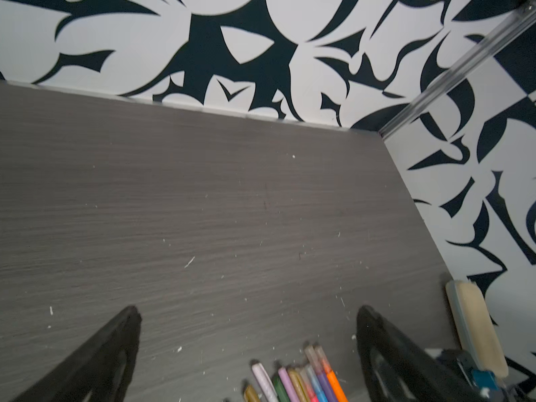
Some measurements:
* **up/down move to align with the orange pen at [332, 379] (tool frame):** Down by 34 cm.
* **the orange pen at [332, 379] approach depth from the fingertips:** 14 cm.
* **lateral correction for the orange pen at [332, 379]:** Right.
